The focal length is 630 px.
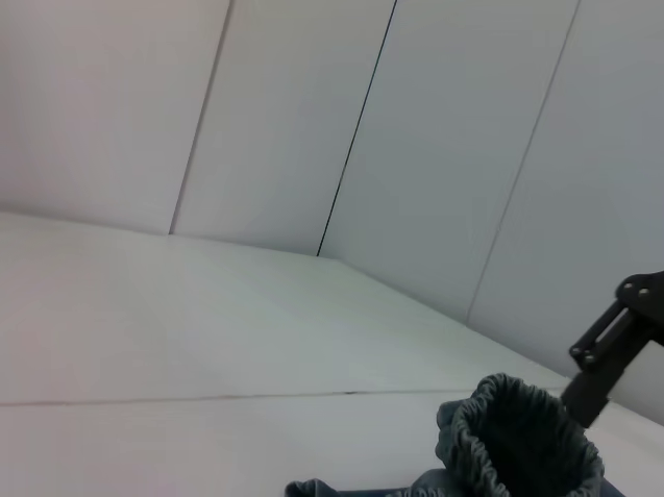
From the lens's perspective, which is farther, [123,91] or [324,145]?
[324,145]

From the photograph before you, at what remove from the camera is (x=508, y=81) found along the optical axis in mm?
1107

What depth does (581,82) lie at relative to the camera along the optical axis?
40.22 inches

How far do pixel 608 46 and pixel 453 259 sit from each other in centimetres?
42.0

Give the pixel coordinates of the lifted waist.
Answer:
(520,441)

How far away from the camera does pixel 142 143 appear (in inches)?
39.86

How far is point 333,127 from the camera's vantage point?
49.30 inches

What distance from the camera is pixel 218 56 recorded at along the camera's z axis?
105.5cm

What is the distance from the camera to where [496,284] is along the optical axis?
3.542ft

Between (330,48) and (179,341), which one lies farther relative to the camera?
(330,48)

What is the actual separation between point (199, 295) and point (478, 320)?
20.62 inches

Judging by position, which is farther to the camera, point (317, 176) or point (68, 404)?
point (317, 176)

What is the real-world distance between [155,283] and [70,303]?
0.159m

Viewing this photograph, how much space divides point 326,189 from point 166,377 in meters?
0.818

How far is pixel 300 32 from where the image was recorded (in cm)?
113.7

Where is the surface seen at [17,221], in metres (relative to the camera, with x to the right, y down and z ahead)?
(-0.433, -0.037, 0.877)

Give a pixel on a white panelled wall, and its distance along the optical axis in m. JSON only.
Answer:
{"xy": [416, 154], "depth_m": 1.219}

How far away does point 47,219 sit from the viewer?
943 millimetres

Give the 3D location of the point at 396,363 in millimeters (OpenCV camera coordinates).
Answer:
(76, 136, 753)
